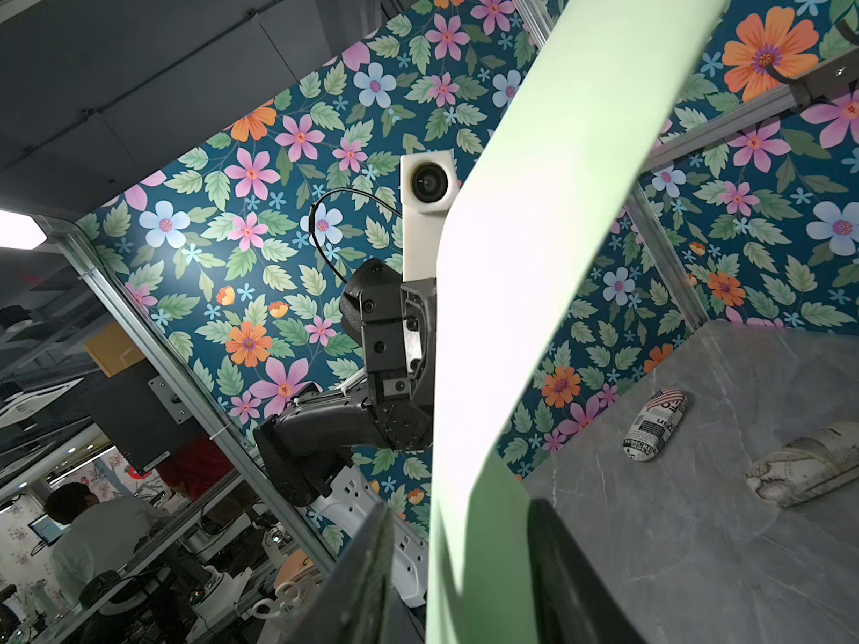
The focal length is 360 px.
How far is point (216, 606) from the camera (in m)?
1.13
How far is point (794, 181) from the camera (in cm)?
56.3
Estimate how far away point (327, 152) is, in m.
0.77
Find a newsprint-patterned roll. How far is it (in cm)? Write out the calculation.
Pixel: (650, 432)
Endpoints: (633, 459), (677, 389)
Apparent span = √((677 − 633)² + (459 − 389)²) = 83 px
Physical span ≈ 16.3 cm
Distance from the camera = focal length × physical span / apparent span = 360 × 16.3 / 83 = 70.7 cm
